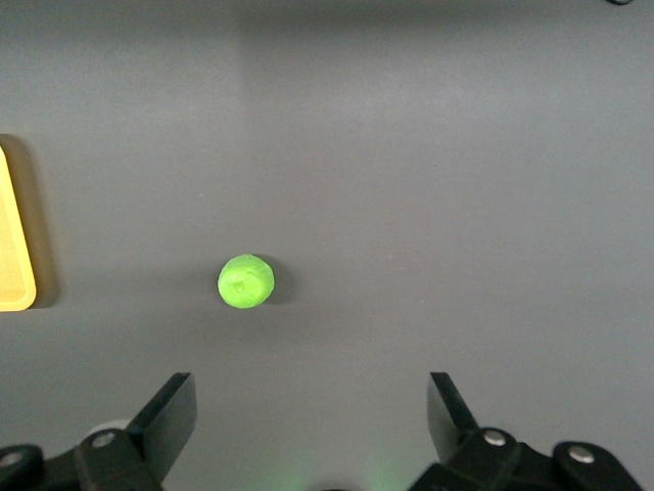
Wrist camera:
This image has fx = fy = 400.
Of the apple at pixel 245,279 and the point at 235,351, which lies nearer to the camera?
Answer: I'd say the apple at pixel 245,279.
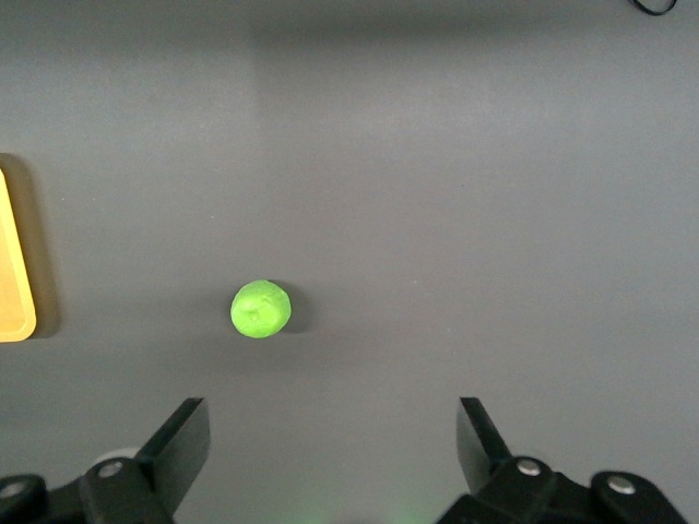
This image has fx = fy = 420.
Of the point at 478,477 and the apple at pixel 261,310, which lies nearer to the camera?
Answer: I'd say the point at 478,477.
